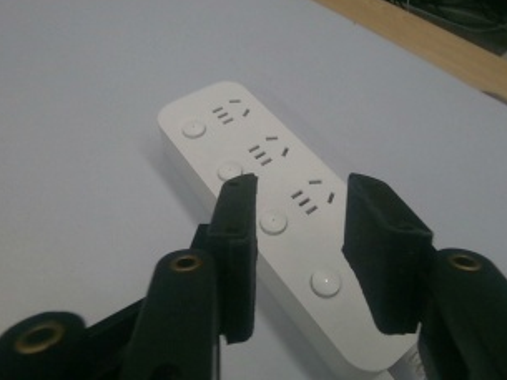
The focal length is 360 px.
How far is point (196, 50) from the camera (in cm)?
33.2
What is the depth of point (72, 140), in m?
0.26
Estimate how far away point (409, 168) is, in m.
0.26
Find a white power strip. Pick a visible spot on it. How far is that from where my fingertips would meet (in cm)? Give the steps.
Where the fingertips would meet: at (290, 201), depth ≈ 11.2 cm
White power strip: at (226, 138), depth ≈ 22.8 cm
Ahead = object depth − fingertip depth = 22.8 − 11.2 = 11.6 cm
Right of the fingertips ≈ -3.1 cm
Down from the fingertips ≈ -3.3 cm
Distance = √(ahead² + right² + down²) = √(11.6² + (-3.1)² + (-3.3)²) = 12.5 cm
